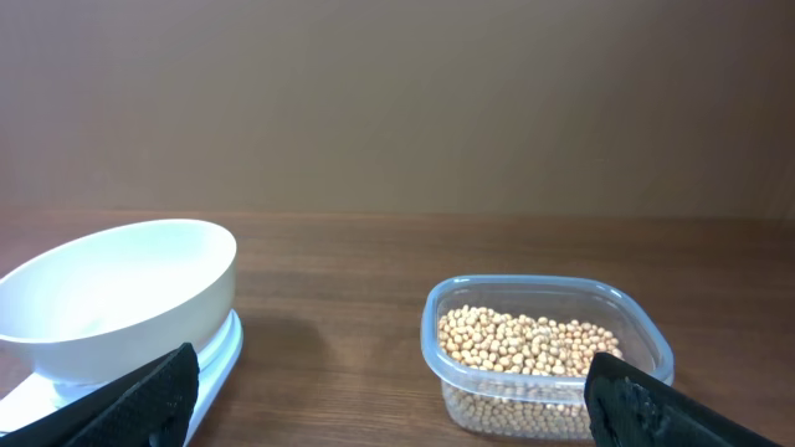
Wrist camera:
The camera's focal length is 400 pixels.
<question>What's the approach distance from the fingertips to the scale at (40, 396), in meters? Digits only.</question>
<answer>0.144</answer>
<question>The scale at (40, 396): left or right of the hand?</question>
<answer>left</answer>
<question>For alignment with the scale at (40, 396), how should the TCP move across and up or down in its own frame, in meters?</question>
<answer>0.265 to the left / 0.172 down</answer>
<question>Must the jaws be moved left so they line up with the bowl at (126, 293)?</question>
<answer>Yep</answer>
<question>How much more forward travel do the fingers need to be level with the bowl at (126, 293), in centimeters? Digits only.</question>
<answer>23.0</answer>
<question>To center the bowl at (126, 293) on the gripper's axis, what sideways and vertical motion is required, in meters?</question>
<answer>0.245 to the left / 0.138 down</answer>
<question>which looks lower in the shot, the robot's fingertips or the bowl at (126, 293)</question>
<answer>The robot's fingertips</answer>
